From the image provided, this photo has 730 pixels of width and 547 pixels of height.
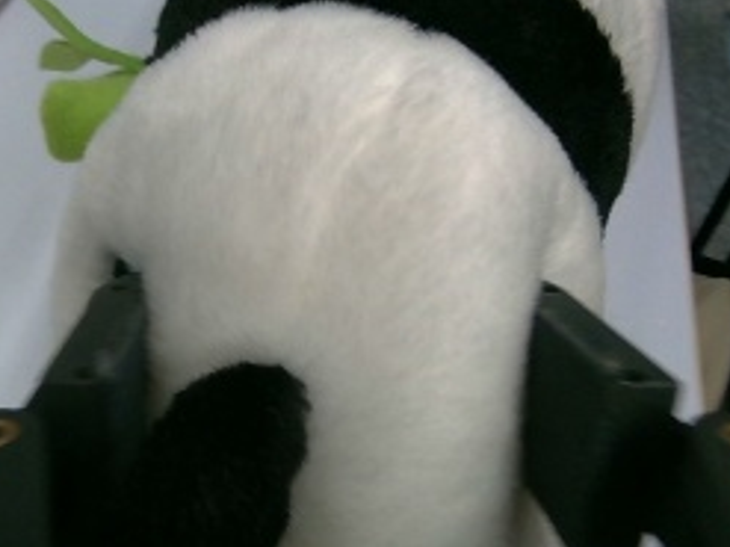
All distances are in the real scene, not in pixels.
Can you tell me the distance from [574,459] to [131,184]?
0.236 ft

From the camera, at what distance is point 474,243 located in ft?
0.283

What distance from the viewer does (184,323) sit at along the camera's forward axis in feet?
0.292

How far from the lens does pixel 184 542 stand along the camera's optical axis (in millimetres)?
69

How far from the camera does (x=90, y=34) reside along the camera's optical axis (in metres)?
0.281

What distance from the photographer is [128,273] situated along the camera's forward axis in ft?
0.331

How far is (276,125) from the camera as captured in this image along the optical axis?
0.088 m

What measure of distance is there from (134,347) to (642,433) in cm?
6.1

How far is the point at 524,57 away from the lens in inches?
4.49

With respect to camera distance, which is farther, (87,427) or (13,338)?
(13,338)

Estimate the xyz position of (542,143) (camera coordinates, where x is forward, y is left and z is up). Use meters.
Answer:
(0.097, -0.025, 0.019)

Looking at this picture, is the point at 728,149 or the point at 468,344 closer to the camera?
the point at 468,344

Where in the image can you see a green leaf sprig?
(72,102)

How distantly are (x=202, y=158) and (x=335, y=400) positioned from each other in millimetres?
39

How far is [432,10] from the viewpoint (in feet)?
0.374

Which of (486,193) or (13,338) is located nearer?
(486,193)

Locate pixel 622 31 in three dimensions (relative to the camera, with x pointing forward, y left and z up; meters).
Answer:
(0.125, -0.046, 0.044)
